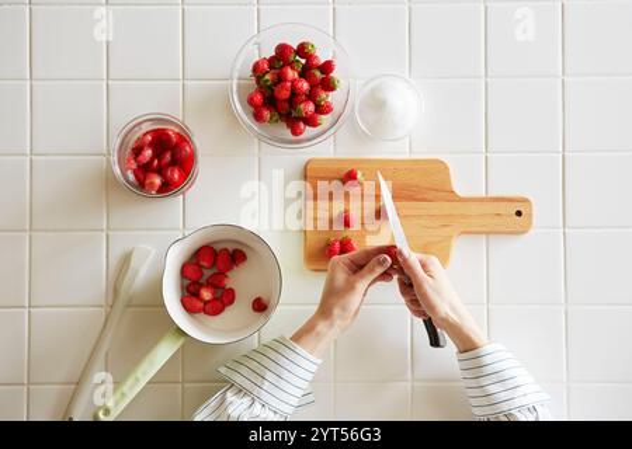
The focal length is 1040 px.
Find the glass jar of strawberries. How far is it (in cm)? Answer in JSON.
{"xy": [155, 156], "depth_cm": 128.0}
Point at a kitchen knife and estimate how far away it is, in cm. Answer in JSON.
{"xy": [405, 246], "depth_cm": 125.7}
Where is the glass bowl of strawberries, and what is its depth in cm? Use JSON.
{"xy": [291, 86], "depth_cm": 127.0}
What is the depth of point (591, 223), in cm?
133.5
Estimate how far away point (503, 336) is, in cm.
132.7
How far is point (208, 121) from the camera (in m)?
1.328
